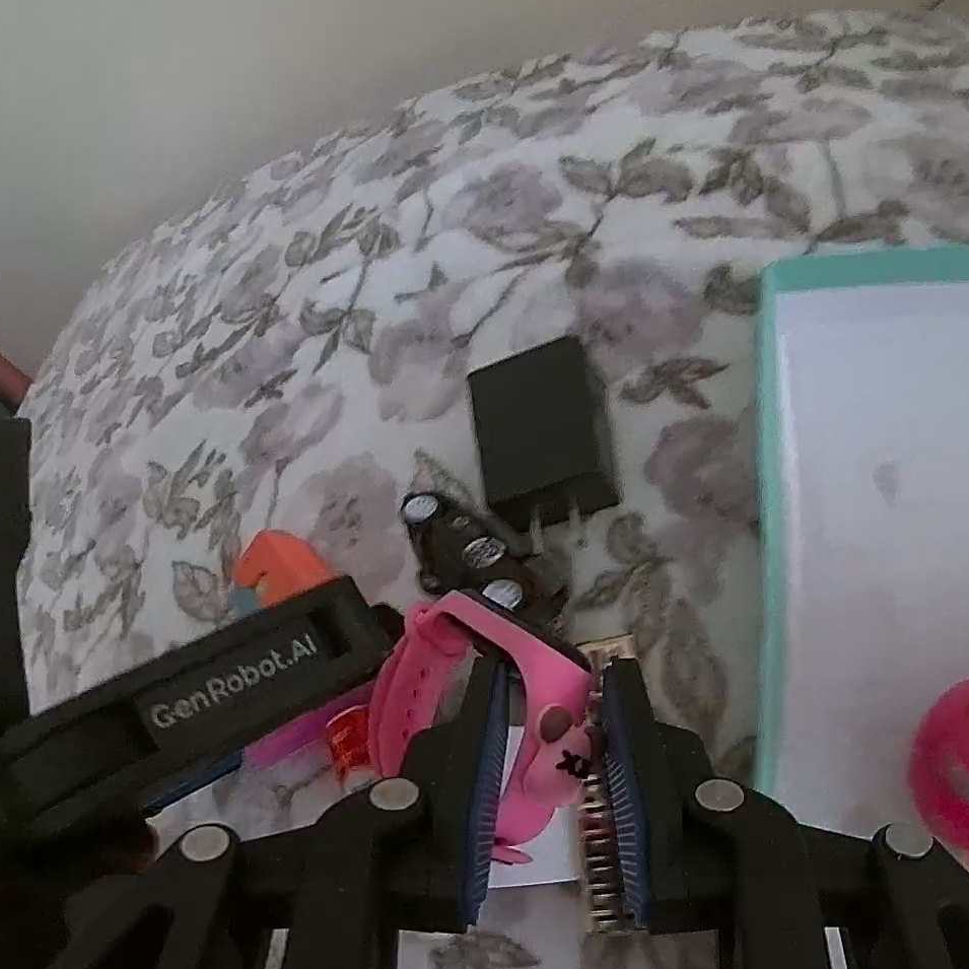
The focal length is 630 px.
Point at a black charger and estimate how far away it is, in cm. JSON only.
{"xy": [542, 426], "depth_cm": 19.1}
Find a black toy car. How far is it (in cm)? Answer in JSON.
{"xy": [476, 553], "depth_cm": 17.7}
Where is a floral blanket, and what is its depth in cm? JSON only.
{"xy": [496, 223], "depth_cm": 28.7}
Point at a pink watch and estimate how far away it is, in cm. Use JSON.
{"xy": [425, 670], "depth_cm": 14.7}
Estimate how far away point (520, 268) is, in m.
0.256
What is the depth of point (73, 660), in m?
0.296
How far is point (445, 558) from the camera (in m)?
0.179
